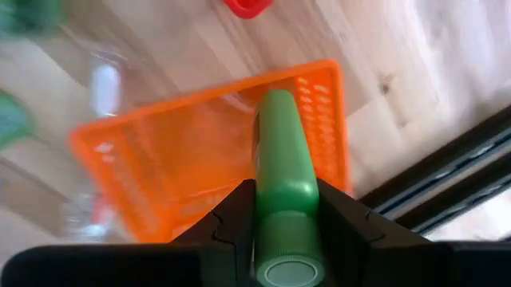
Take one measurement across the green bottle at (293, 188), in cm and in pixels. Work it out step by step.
Physical size ≈ 2.1 cm
Edge pixels: (255, 188), (318, 188)
Size in the image = 318 - 255 = 63 px
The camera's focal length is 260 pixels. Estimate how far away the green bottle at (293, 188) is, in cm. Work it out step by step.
Depth = focal length * physical size / size in the image = 260 * 2.1 / 63 = 8.7 cm
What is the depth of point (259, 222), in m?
0.085
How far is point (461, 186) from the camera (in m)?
0.266
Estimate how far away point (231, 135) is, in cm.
20.8
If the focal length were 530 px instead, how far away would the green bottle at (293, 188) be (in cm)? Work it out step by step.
Depth = focal length * physical size / size in the image = 530 * 2.1 / 63 = 17.7 cm
